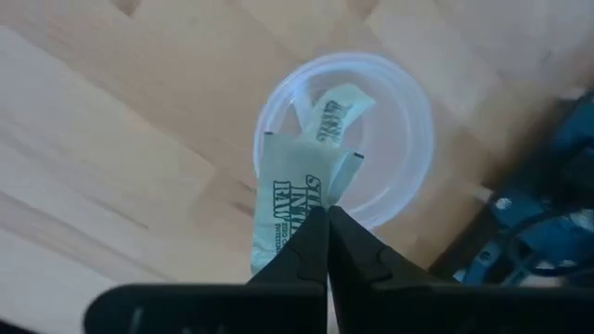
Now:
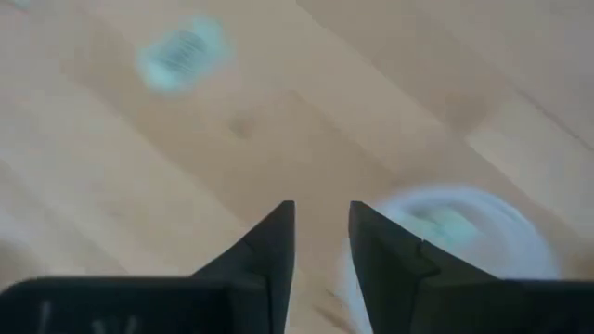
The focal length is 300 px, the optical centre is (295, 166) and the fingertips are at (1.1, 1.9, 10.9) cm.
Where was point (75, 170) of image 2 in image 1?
out of view
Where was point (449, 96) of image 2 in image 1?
out of view
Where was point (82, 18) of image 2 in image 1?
out of view
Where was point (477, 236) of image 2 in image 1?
[374, 107]
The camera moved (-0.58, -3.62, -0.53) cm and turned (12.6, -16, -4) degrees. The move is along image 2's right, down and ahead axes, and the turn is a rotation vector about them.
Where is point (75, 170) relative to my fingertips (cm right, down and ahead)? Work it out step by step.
In image 1: out of view, so can't triangulate
Depth by eye ≈ 23.9 cm
Right of the camera ≈ -17.7 cm
Down from the camera ≈ 0.3 cm
From the fingertips = (right, down, depth) − fingertips = (-17.7, 0.3, 23.9) − (1.1, 1.9, 10.9) = (-18.8, -1.6, 13.0) cm
Would closing now pinch that exact spot? no
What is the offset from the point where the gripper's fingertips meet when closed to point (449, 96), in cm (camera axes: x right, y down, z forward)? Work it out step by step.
In image 1: out of view, so can't triangulate
Depth by eye ≈ 20.3 cm
Right of the camera = (x − centre x) × depth / focal length = (449 − 295) × 20.3 / 300 = 10.4 cm
Down from the camera = (y − centre y) × depth / focal length = (96 − 166) × 20.3 / 300 = -4.7 cm
From the fingertips = (right, down, depth) − fingertips = (10.4, -4.7, 20.3) − (1.1, 1.9, 10.9) = (9.3, -6.6, 9.4) cm
Would closing now pinch that exact spot? no
